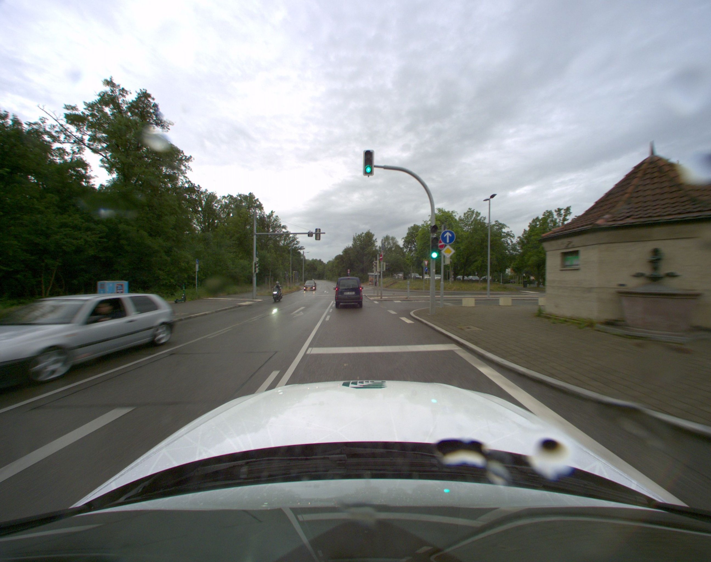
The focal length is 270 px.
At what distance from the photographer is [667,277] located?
20.3ft

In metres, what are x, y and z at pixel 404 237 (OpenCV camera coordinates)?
(8.25, -7.68, 49.61)

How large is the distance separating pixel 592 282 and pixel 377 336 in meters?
6.00

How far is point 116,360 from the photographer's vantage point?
18.1 ft

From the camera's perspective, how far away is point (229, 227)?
46876 mm

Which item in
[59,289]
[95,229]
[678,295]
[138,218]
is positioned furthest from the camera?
[138,218]

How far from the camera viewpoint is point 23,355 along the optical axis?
14.6 feet

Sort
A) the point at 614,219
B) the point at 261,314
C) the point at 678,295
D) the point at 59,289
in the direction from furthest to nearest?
the point at 59,289
the point at 261,314
the point at 614,219
the point at 678,295

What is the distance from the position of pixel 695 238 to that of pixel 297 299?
2102 cm

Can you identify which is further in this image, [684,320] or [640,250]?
[640,250]

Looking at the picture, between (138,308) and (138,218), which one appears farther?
(138,218)

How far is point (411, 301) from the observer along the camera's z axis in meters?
18.7

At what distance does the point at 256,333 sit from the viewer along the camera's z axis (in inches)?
319

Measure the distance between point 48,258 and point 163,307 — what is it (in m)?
17.9

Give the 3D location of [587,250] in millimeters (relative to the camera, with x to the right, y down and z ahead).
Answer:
(6290, -788, 7361)

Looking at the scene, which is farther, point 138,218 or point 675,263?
point 138,218

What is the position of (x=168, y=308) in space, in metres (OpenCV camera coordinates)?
(-5.23, 0.78, 7.24)

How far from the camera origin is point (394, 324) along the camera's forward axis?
30.4 ft

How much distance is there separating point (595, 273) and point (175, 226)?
109 feet

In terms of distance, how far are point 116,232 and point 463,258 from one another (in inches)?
1613

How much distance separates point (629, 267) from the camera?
6631 mm

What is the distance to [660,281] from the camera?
6.25 meters

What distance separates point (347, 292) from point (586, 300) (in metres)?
10.2
